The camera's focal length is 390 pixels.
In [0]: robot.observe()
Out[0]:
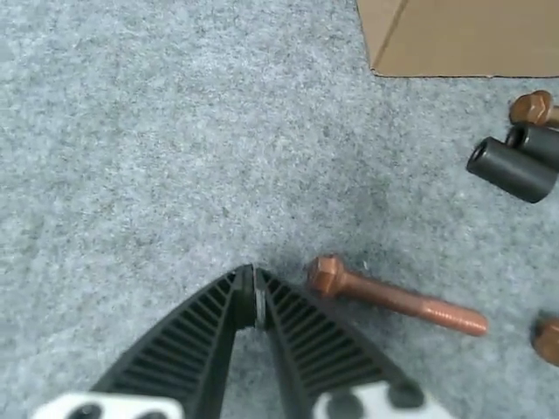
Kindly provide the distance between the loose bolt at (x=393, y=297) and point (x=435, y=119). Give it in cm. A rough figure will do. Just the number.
10

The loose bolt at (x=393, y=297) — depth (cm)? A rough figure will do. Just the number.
16

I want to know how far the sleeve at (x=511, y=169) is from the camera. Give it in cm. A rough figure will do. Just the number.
18

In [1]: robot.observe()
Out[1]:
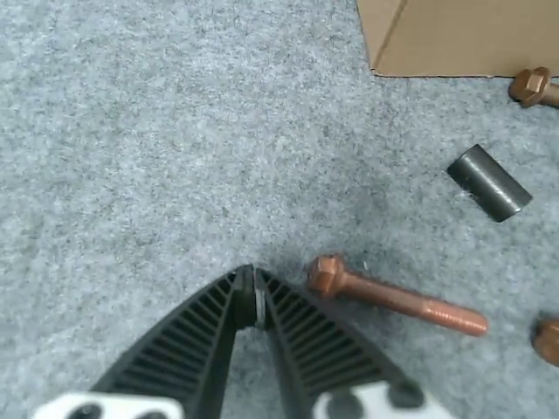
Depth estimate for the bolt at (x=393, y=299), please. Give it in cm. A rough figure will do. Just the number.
16

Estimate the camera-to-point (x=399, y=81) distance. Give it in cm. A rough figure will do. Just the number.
21

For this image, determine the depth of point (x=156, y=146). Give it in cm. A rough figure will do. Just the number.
18

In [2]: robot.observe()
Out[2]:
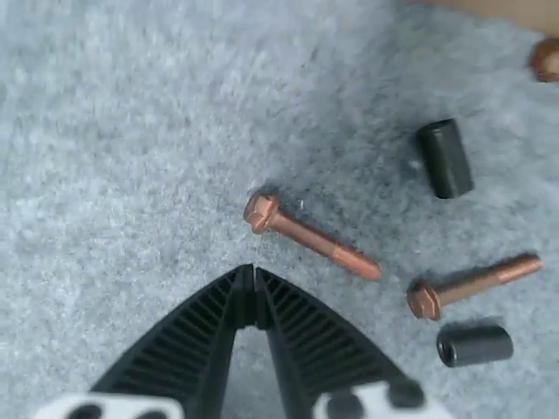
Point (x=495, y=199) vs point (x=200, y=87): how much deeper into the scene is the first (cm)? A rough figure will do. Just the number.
3

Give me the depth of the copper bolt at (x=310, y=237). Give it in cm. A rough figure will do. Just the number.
19

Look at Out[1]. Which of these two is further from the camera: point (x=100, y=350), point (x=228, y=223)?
point (x=228, y=223)

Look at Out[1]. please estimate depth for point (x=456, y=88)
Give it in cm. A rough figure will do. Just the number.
21

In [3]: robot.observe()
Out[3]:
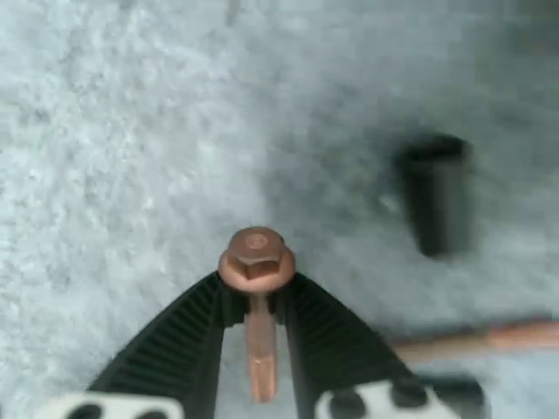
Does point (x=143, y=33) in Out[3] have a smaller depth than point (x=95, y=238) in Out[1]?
Yes

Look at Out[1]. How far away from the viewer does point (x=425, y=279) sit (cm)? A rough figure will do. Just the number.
17

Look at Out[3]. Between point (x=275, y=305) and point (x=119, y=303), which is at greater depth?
point (x=119, y=303)

